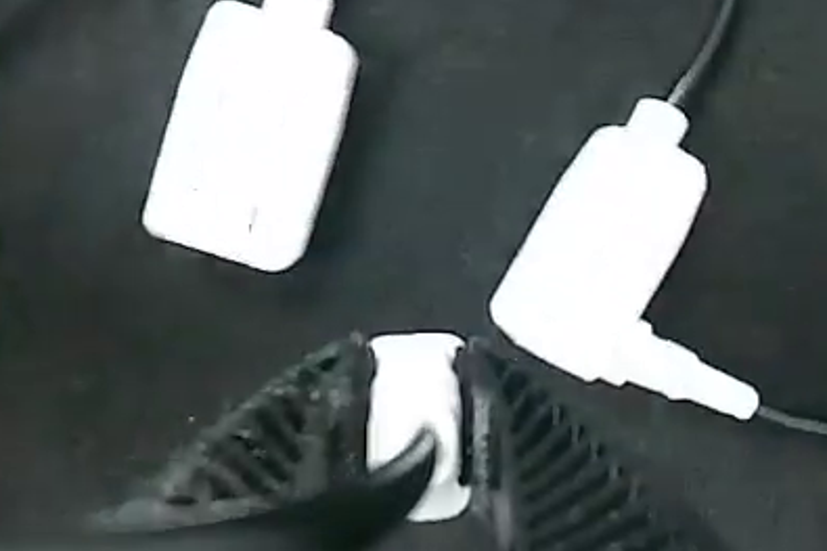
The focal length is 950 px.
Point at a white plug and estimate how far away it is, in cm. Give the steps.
Pixel: (254, 133)
Edges: (176, 94), (338, 144)
Size in the image = √((338 − 176)² + (144 − 94)²) = 170 px
Physical size ≈ 3.3 cm
Distance = focal length × physical size / size in the image = 950 × 3.3 / 170 = 18.4 cm
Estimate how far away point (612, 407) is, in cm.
21.5
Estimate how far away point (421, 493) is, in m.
0.119
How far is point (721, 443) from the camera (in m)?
0.217
